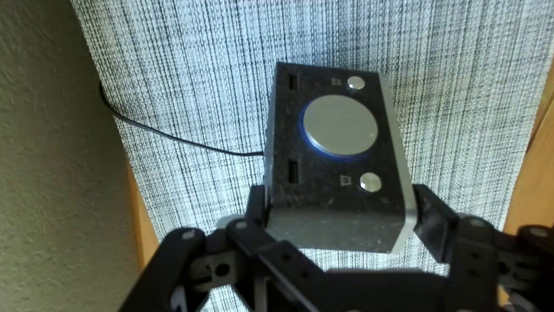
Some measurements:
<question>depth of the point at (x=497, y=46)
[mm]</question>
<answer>241</answer>
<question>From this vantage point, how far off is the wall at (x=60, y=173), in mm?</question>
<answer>294</answer>
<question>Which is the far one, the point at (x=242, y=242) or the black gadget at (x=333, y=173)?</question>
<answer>black gadget at (x=333, y=173)</answer>
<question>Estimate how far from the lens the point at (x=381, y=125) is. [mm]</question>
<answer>170</answer>
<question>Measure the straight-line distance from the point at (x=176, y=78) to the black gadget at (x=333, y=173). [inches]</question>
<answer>5.2</answer>
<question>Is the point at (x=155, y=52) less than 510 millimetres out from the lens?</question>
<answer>yes</answer>
